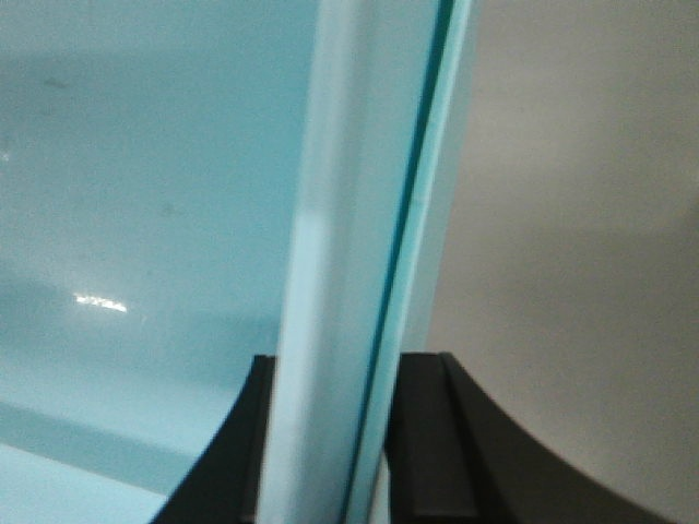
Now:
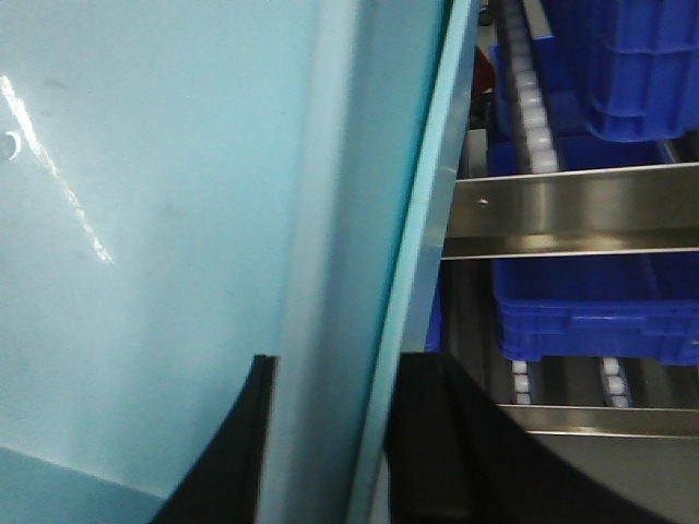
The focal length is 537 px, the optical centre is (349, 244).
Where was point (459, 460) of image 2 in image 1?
[459, 460]
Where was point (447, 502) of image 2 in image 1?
[447, 503]
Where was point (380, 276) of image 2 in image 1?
[380, 274]
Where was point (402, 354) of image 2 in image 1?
on the gripper
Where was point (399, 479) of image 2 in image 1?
on the gripper
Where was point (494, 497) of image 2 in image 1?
on the gripper
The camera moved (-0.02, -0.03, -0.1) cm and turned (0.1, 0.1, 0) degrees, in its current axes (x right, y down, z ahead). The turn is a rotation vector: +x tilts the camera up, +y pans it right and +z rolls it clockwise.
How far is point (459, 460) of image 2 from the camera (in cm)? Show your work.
In image 1: (459, 460)
Lens distortion: small
Without the rotation = (459, 460) rotated by (-0.1, -0.1, 0) degrees = (458, 461)
Disparity in x = 458 - 459 = -1 px, too small to triangulate
Estimated depth ≈ 8.5 cm
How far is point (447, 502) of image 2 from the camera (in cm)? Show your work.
In image 1: (447, 503)
Lens distortion: small
Without the rotation = (447, 503) rotated by (-0.1, -0.1, 0) degrees = (446, 504)
Disparity in y = 504 - 502 = 2 px, too small to triangulate
Estimated depth ≈ 7.7 cm
